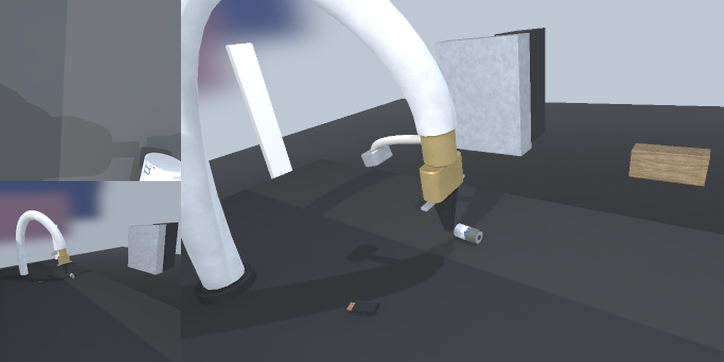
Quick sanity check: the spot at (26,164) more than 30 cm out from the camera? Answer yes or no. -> No
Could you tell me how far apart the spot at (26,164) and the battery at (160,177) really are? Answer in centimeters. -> 9
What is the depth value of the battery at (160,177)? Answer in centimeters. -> 18
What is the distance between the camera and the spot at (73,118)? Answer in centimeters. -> 18
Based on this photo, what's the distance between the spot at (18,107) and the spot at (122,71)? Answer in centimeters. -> 7
